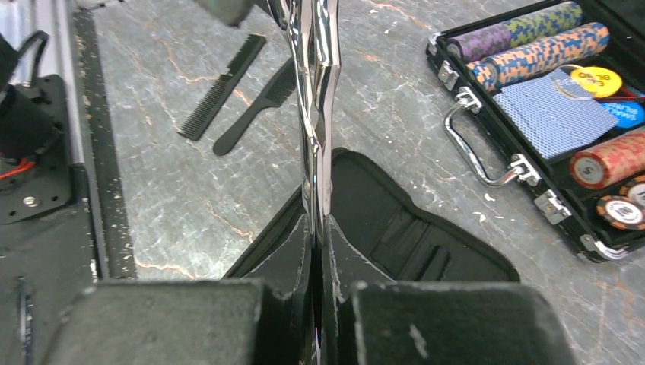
From the spot at pixel (250, 125), how far is the spot at pixel (584, 198)? Measure in centimetres. A rough figure will do. Reply in plain English. The spot at pixel (250, 125) and the spot at pixel (584, 198) sit about 35 cm from each other.
The spot at pixel (589, 308) closer than the spot at pixel (71, 30)? (Y/N) Y.
which is nearer, the spot at pixel (584, 198) or the spot at pixel (250, 125)
Reply in plain English. In this photo, of the spot at pixel (584, 198) and the spot at pixel (250, 125), the one closer to the camera is the spot at pixel (584, 198).
What is the distance between the camera and the spot at pixel (535, 223)? Measure in centimetres. A rough figure will do. Reply in plain English. Relative to the camera, the spot at pixel (535, 223) sits at a depth of 32 cm.
What's the straight distance from the spot at pixel (71, 30) over to the spot at pixel (480, 276)? Measure in centimetres. A rough figure will do. Reply in plain English. From the spot at pixel (71, 30) to the spot at pixel (480, 276) it is 62 cm.
Of the spot at pixel (480, 276) and the spot at pixel (319, 36), which has the smaller depth? Reply in plain English. Comparing the spot at pixel (480, 276) with the spot at pixel (319, 36), the nearer to the camera is the spot at pixel (319, 36).
Report the point-to-point distance between the spot at pixel (319, 36) and the spot at pixel (589, 308). Measure in centimetres. A rough figure will do. Reply in plain English. A string stretched from the spot at pixel (319, 36) to the spot at pixel (589, 308) would measure 34 cm.
